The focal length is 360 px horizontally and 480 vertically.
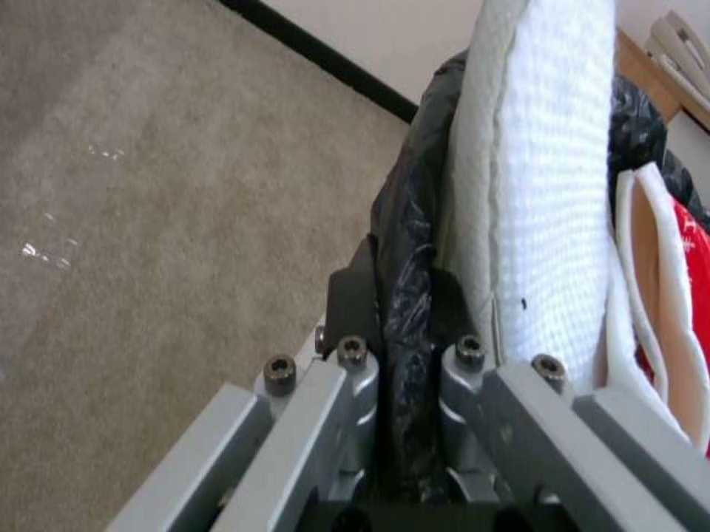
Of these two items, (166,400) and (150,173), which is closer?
(166,400)

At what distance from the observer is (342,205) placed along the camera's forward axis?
2.428 feet

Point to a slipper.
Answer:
(546, 185)

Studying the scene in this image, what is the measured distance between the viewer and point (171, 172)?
571 mm

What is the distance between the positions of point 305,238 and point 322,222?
0.055m

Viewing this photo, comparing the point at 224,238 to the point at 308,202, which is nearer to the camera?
the point at 224,238

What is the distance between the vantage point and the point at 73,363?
38.7cm

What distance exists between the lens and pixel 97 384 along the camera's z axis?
0.388 metres

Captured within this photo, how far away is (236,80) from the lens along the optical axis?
766 mm

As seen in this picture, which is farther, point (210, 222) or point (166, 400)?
point (210, 222)

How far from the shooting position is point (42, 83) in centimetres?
53.6

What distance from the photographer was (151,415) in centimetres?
39.9

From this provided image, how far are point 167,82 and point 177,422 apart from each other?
0.486m

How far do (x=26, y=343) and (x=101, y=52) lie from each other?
0.430 meters

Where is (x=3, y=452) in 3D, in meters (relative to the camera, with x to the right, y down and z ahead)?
(-0.324, 0.130, 0.329)

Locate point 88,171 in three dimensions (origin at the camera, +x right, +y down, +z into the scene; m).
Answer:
(-0.375, -0.097, 0.502)

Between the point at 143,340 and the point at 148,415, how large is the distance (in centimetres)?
7.2

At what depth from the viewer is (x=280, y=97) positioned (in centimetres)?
81.5
